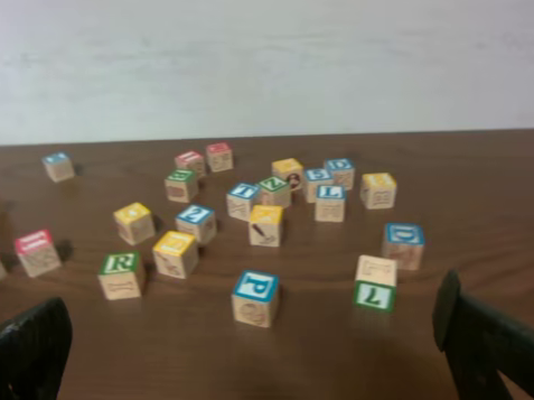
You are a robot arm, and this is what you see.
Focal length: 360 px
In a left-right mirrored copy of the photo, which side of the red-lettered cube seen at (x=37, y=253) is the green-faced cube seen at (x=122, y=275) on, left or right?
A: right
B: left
B
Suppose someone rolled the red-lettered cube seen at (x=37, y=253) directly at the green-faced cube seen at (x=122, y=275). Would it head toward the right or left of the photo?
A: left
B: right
B
